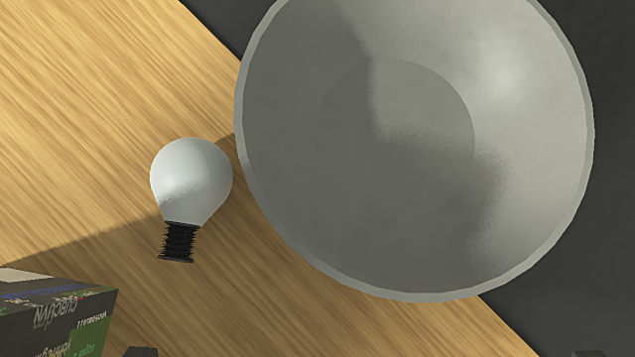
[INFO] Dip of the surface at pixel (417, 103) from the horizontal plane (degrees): 0°
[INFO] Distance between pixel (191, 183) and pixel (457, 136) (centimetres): 11.4 cm
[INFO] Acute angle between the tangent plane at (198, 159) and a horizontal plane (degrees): 25°
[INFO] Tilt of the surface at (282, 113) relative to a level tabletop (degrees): 48°
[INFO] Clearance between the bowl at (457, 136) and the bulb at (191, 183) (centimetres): 1.2 cm
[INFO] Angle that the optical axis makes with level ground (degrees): 80°
